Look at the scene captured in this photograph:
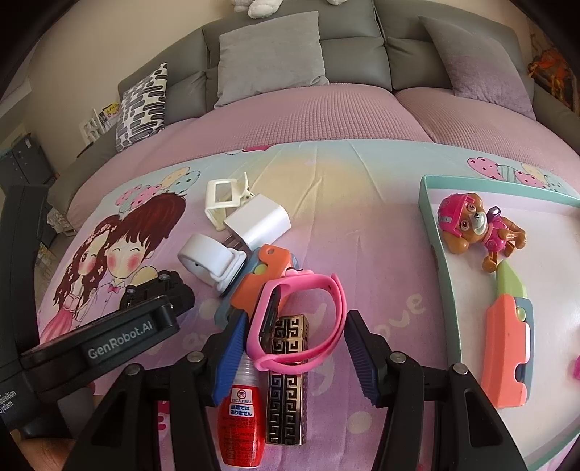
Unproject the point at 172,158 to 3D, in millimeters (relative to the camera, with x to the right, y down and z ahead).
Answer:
(-286, -228, 432)

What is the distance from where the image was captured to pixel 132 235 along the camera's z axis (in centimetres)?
24.5

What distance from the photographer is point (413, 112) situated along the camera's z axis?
428mm

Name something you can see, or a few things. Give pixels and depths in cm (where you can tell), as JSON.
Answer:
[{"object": "patterned pillow", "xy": [143, 105], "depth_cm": 67.3}, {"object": "pink wristband", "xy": [301, 319], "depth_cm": 13.2}, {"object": "teal-rimmed tray", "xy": [435, 232], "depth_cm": 12.7}, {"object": "orange-and-green toy knife", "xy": [509, 326]}, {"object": "orange toy", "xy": [266, 275]}, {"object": "black-and-gold patterned case", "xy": [288, 377]}]

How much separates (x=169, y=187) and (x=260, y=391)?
0.314 meters

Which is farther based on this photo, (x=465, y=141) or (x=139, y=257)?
(x=465, y=141)

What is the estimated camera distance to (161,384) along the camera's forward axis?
0.204ft

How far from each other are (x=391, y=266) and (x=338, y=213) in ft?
0.224

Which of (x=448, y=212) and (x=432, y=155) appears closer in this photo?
(x=448, y=212)

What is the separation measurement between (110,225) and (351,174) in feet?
1.233

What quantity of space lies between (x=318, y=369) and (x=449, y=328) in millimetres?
82

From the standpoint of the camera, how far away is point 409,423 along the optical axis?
0.142 feet

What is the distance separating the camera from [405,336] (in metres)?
0.119

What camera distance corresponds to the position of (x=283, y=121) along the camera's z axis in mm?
384

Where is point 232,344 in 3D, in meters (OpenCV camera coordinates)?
(-0.026, 0.037, 0.087)

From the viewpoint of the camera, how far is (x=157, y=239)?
0.226 m

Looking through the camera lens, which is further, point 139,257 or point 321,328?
point 139,257

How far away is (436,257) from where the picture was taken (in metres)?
0.131
